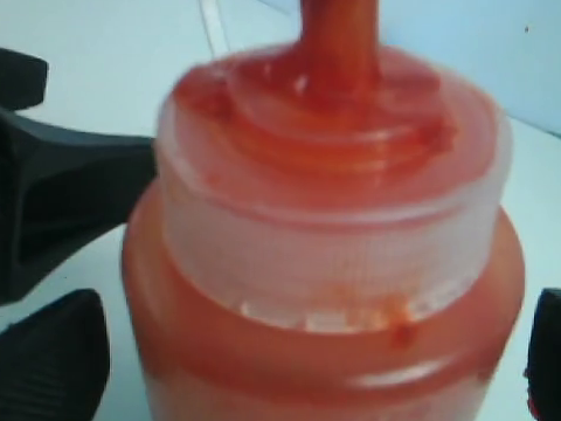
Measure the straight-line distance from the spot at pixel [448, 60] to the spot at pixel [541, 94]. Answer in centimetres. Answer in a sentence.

Between the spot at pixel [448, 60] and the spot at pixel [541, 94], the distance is 7.6 cm.

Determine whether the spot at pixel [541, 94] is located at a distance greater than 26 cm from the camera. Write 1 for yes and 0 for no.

1

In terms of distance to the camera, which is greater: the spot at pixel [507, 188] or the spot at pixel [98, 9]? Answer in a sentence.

Of the pair the spot at pixel [507, 188] and the spot at pixel [98, 9], the one farther out is the spot at pixel [98, 9].

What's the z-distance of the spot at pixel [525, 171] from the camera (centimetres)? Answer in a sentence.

The camera is separated from the spot at pixel [525, 171] by 33.6 cm.

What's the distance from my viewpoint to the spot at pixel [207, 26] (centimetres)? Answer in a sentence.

The camera depth at the spot at pixel [207, 26] is 47.4 cm.

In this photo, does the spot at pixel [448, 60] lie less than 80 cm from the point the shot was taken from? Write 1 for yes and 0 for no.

1

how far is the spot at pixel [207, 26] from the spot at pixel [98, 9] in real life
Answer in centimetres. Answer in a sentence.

From the spot at pixel [98, 9] to the spot at pixel [207, 26] it is 9.8 cm.

